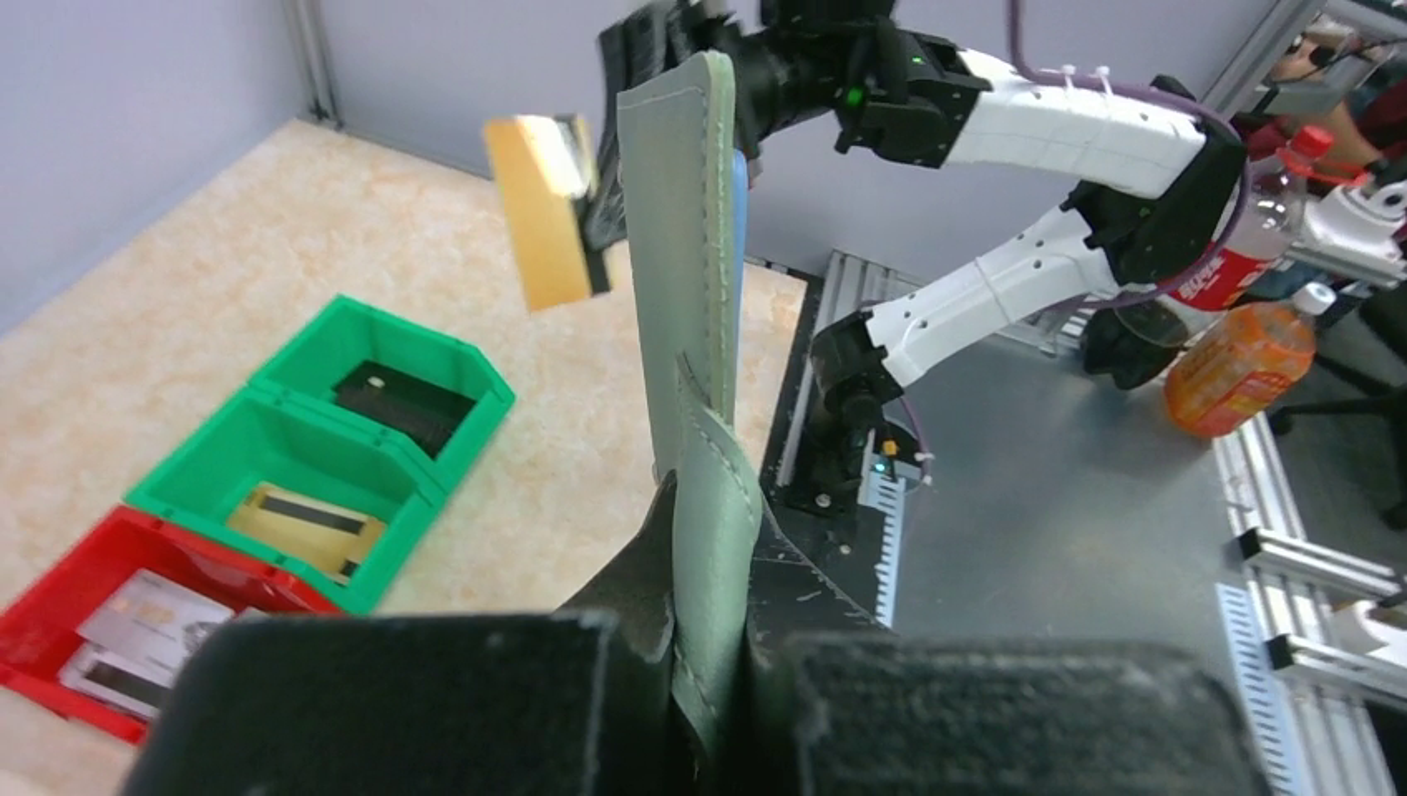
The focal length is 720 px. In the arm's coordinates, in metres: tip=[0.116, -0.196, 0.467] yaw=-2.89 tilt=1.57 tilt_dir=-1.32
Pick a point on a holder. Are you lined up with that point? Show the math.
Holder: pixel (689, 249)
Spot straight below the gripper: below the picture
Error right in the picture ≈ -0.012 m
Error up in the picture ≈ -0.006 m, after correcting for the viewing angle (in raw pixels, the point is above the landing spot)
Picture right, in the arm's axes = (cos(yaw), sin(yaw)) = (cos(-2.89), sin(-2.89)) = (-0.969, -0.249)
Picture up, in the arm's axes = (-sin(yaw), cos(yaw)) = (0.249, -0.969)
Move = error right · picture right + error up · picture up = -0.012 · (-0.969, -0.249) + (-0.006) · (0.249, -0.969) = (0.010, 0.009) m
New position = tip + move = (0.116, -0.196) + (0.010, 0.009) = (0.126, -0.187) m
Distance to move = √(0.010² + 0.009²) = 0.013 m
Lined up (within 0.02 m)? 0.013 < 0.02, so yes
